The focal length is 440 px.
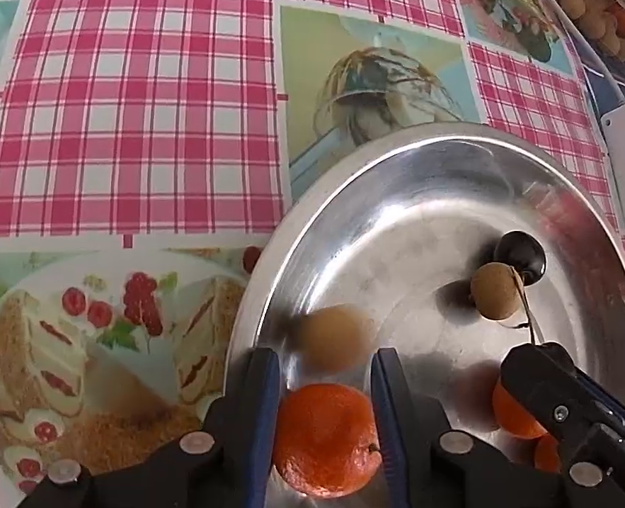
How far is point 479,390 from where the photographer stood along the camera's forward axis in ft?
0.614

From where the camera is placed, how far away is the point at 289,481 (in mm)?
128

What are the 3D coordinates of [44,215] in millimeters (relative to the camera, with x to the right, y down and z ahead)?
(-101, -14, 141)

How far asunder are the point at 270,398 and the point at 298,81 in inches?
5.73

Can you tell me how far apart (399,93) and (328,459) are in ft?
0.564

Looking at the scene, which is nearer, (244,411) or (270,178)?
(244,411)

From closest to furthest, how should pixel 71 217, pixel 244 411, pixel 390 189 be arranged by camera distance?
pixel 244 411 → pixel 71 217 → pixel 390 189

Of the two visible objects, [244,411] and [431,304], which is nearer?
[244,411]

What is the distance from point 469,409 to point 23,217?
8.12 inches

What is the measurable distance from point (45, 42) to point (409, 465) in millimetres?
207

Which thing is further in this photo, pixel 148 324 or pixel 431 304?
pixel 431 304

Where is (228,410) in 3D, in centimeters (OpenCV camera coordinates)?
(-1.8, 3.4, 8.8)

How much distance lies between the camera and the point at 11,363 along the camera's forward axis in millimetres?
126

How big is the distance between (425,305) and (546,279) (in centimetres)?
8.4

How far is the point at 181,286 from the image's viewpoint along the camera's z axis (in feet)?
0.505

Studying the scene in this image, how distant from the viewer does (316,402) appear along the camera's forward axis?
13.4 centimetres

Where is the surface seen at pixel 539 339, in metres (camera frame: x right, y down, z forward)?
(0.121, 0.046, 0.207)

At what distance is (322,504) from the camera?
0.494ft

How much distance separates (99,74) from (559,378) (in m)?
0.211

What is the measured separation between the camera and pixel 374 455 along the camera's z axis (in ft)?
0.432

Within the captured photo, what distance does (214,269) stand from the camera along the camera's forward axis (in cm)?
15.9

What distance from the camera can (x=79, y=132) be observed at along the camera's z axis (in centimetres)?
15.1

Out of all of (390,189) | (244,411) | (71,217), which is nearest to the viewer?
(244,411)
